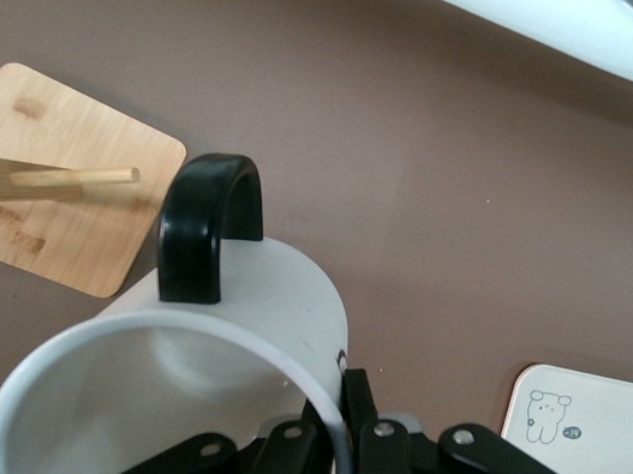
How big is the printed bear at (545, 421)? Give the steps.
Real size ≈ 5.9 cm
Edges: (542, 442), (551, 393)
Apparent size = √((551 − 542)² + (442 − 393)²) = 50 px
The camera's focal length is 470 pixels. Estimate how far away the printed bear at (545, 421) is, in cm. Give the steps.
Distance = focal length × real size / apparent size = 470 × 5.9 / 50 = 55.5 cm
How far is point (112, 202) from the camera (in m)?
0.419
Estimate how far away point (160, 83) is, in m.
0.433
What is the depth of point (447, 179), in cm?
51.5
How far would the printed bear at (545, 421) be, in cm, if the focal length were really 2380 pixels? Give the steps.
Distance = focal length × real size / apparent size = 2380 × 5.9 / 50 = 280.8 cm
